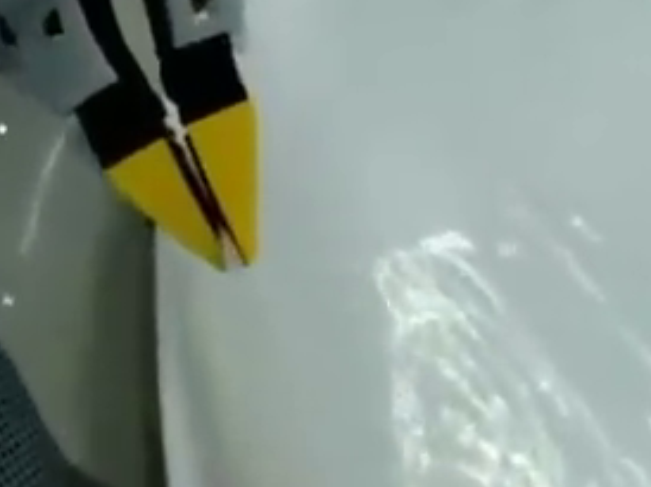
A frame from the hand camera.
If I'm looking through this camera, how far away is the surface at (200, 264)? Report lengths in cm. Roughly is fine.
~24 centimeters
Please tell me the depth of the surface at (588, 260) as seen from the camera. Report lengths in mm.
~243 millimeters
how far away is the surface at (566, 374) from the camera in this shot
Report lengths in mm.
~192 millimeters
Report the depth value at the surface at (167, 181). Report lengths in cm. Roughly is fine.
~15 centimeters
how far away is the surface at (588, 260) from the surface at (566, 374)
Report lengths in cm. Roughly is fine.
~8 centimeters
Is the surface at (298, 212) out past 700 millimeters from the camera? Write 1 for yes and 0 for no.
0
